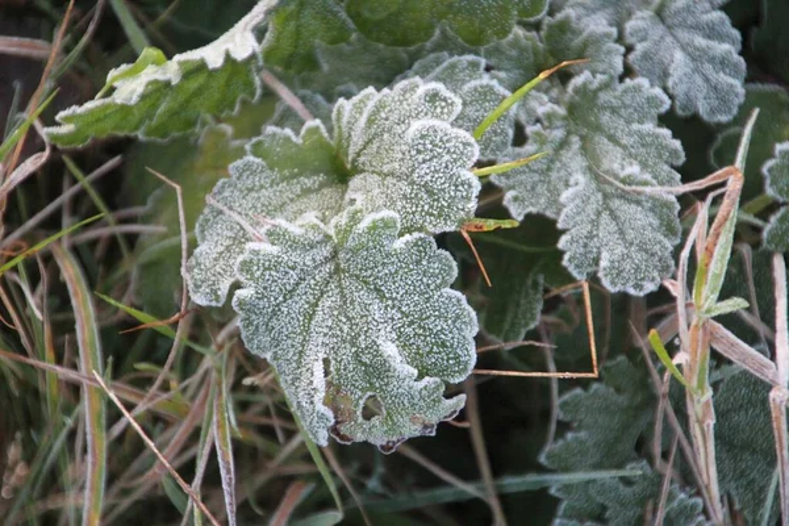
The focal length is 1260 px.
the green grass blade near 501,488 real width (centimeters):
0.4
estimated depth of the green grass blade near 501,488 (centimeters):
24.4
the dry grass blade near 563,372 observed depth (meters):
0.245
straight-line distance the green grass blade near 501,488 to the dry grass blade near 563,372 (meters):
0.025
